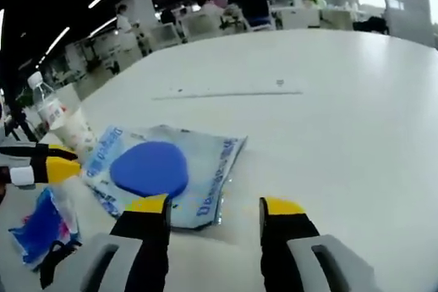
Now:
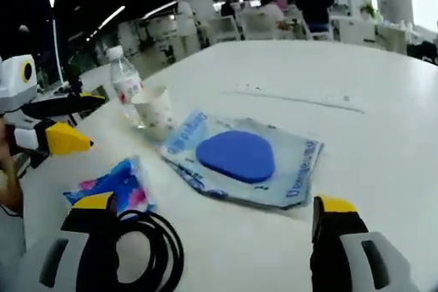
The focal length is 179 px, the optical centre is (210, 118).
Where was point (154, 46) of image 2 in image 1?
[101, 65]
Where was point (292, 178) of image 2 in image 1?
[205, 190]
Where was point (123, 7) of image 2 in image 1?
[68, 28]
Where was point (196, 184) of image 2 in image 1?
[109, 208]
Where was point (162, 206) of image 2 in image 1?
[85, 234]
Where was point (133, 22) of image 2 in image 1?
[78, 43]
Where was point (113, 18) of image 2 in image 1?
[59, 40]
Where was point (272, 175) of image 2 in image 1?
[184, 189]
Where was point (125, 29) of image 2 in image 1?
[72, 51]
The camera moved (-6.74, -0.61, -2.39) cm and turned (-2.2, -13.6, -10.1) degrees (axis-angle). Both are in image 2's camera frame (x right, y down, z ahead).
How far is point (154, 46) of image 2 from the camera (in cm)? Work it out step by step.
Match in image 1: (101, 65)
Lens distortion: too large to triangulate
Depth by eye ≈ 506.7 cm
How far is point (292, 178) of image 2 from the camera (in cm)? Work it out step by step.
Match in image 1: (205, 190)
Lens distortion: too large to triangulate
Depth by eye ≈ 17.1 cm
